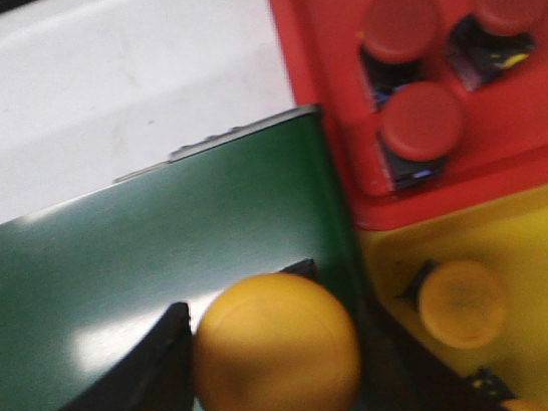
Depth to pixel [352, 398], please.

It's 3.9 in away.

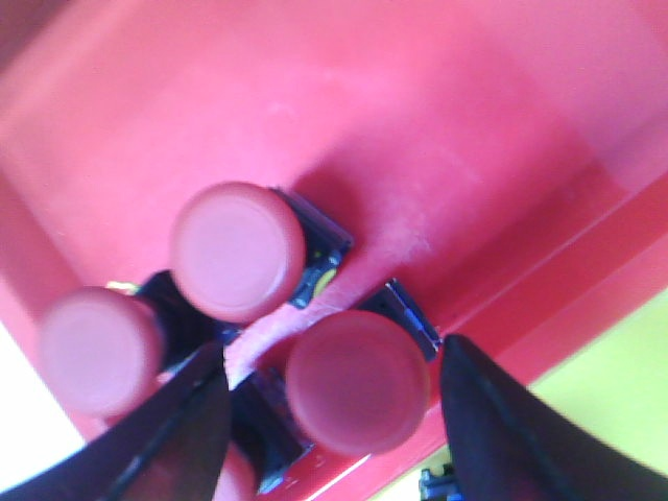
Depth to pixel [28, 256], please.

It's 8.6 in away.

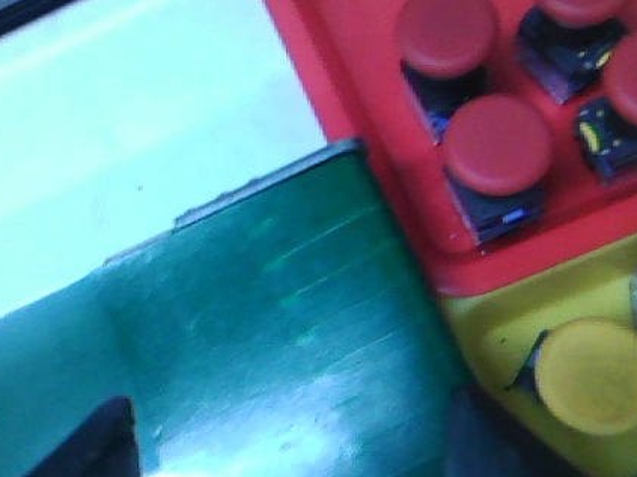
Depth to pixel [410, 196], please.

It's 13.5 in away.

